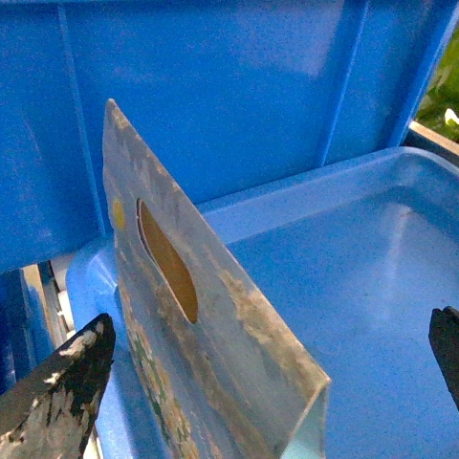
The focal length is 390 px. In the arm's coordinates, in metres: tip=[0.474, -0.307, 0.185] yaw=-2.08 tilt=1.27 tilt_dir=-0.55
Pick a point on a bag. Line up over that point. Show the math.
Bag: at (216, 325)
Going straight down, the gripper lands at: (236, 451)
Error right in the picture ≈ -0.015 m
Error up in the picture ≈ -0.005 m, after correcting for the viewing angle (in raw pixels, the point is above the landing spot)
Picture right, in the arm's axes = (cos(yaw), sin(yaw)) = (cos(-2.08), sin(-2.08)) = (-0.487, -0.873)
Picture up, in the arm's axes = (-sin(yaw), cos(yaw)) = (0.873, -0.487)
Move = error right × picture right + error up × picture up = -0.015 × (-0.487, -0.873) + (-0.005) × (0.873, -0.487) = (0.003, 0.016) m
New position = tip + move = (0.474, -0.307) + (0.003, 0.016) = (0.477, -0.291) m
Length of the move = √(0.003² + 0.016²) = 0.016 m
Lined up before moving (within 0.02 m)? 0.016 < 0.02, so yes
